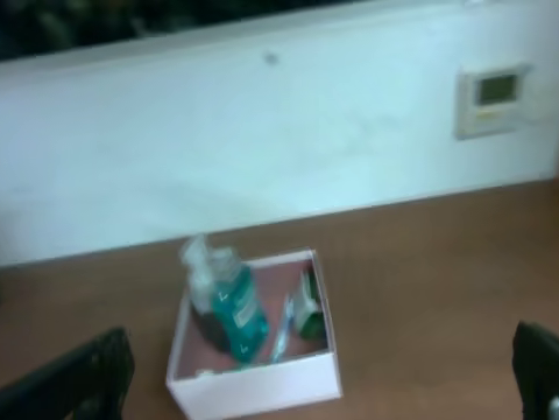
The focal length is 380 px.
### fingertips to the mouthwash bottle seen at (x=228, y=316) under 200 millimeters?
No.

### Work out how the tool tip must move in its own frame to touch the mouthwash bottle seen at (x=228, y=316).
Left 110 millimeters / down 257 millimeters / forward 313 millimeters.

